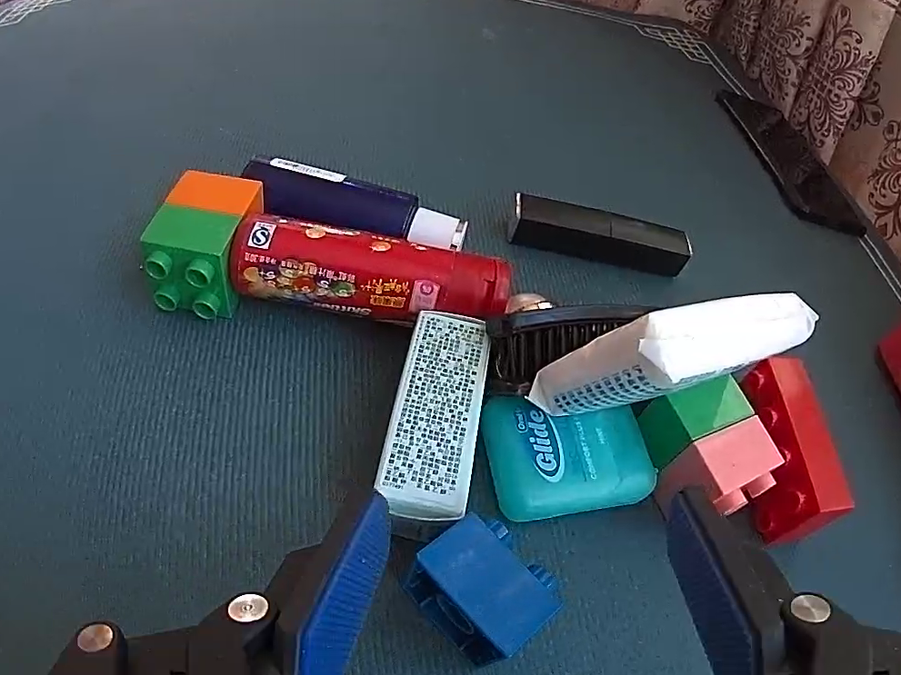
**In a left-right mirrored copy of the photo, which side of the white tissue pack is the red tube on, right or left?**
right

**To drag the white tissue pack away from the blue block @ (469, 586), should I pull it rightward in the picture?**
yes

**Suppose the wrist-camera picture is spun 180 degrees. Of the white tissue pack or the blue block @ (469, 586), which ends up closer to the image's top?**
the blue block

